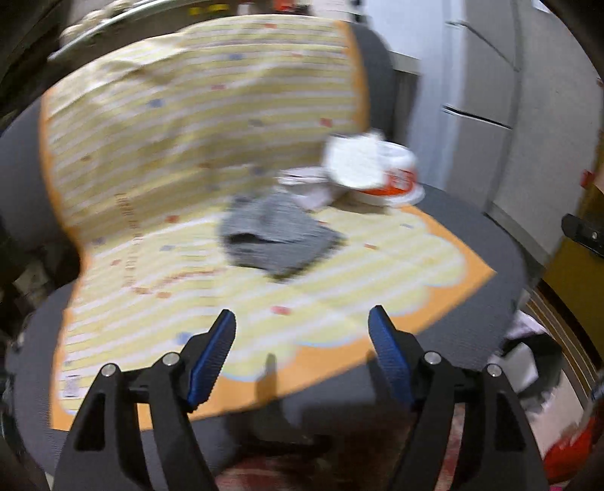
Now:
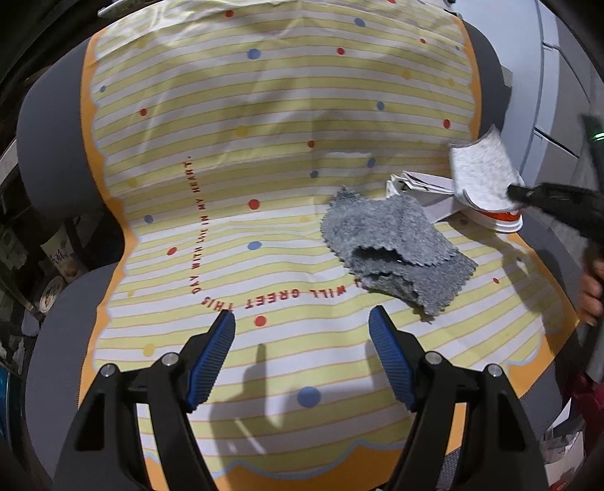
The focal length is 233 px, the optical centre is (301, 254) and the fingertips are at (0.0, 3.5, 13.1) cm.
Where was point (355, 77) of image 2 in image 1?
[231, 105]
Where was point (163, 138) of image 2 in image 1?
[103, 175]
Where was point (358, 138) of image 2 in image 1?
[241, 153]
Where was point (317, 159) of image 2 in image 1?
[212, 176]
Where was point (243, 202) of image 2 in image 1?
[163, 219]
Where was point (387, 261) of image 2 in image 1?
[249, 242]
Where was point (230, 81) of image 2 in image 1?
[143, 127]
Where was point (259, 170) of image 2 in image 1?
[170, 192]
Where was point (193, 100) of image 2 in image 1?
[119, 145]
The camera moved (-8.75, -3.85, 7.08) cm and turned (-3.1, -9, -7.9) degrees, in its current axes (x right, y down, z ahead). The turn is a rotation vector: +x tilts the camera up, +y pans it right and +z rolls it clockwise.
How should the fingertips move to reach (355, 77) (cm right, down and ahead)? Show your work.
Match in image 1: (231, 105)
Lens distortion: too large to triangulate
Depth by eye ≈ 20.5 cm
Right of the camera ≈ 6.2 cm
Down from the camera ≈ -20.2 cm
From the fingertips = (right, down, depth) - fingertips = (6.2, -20.2, 20.5) - (0.0, 3.5, 13.1) = (6.2, -23.7, 7.4) cm
Would closing now pinch that exact spot? no
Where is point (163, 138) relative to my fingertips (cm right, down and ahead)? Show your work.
Match in image 1: (103, 175)
Lens distortion: too large to triangulate
Depth by eye ≈ 21.1 cm
Right of the camera ≈ -16.0 cm
Down from the camera ≈ -13.5 cm
From the fingertips = (right, down, depth) - fingertips = (-16.0, -13.5, 21.1) - (0.0, 3.5, 13.1) = (-16.0, -17.0, 8.0) cm
Would closing now pinch that exact spot? no
